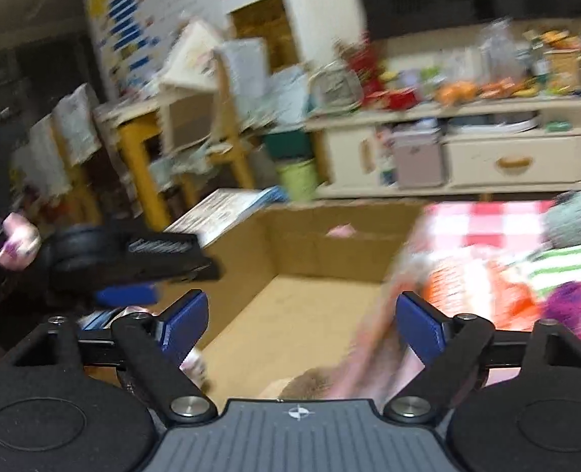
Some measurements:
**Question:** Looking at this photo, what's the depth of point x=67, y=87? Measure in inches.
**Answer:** 126.3 in

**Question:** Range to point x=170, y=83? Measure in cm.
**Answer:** 155.0 cm

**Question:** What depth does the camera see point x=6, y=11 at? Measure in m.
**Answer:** 2.418 m

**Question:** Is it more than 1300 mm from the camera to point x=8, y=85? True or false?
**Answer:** true

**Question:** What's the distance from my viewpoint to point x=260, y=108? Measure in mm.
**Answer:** 1729 mm

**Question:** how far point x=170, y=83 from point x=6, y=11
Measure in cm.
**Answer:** 283.3 cm

